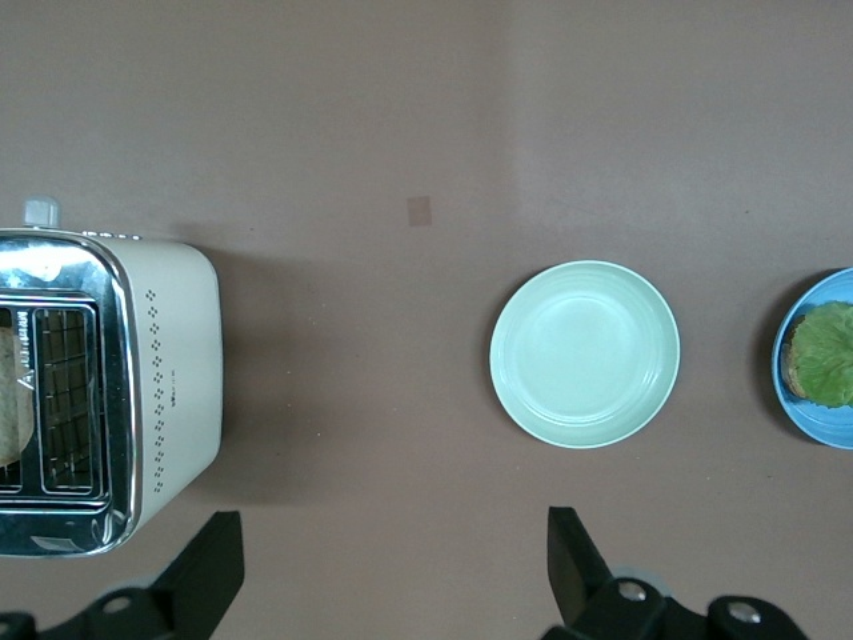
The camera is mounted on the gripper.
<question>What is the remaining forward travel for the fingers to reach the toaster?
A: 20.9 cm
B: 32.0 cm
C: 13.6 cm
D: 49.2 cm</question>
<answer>A: 20.9 cm</answer>
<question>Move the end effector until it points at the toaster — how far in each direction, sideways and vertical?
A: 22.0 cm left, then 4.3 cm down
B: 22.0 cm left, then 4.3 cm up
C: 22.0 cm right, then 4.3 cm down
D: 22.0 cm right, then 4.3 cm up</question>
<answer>B: 22.0 cm left, then 4.3 cm up</answer>
